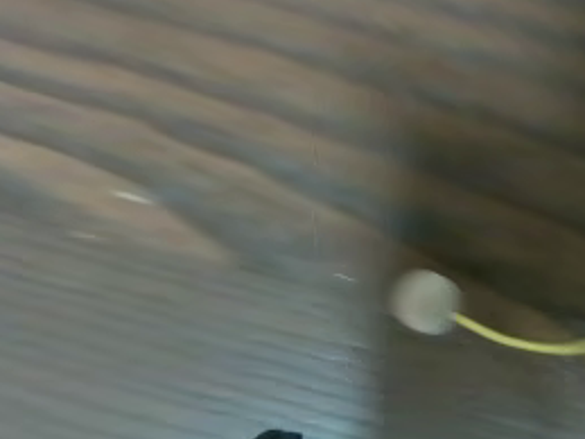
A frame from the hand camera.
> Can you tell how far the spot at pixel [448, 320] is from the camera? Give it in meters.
Estimated at 0.147 m.
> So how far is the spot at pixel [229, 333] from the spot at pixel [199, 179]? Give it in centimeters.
Somewhere around 3.3 cm.
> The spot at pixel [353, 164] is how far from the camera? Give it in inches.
That's 6.1 in.
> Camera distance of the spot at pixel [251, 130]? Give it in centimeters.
Its depth is about 16.1 cm.
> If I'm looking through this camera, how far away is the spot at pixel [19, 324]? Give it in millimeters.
Estimated at 171 mm.
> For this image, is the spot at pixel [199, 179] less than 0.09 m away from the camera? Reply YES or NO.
NO.
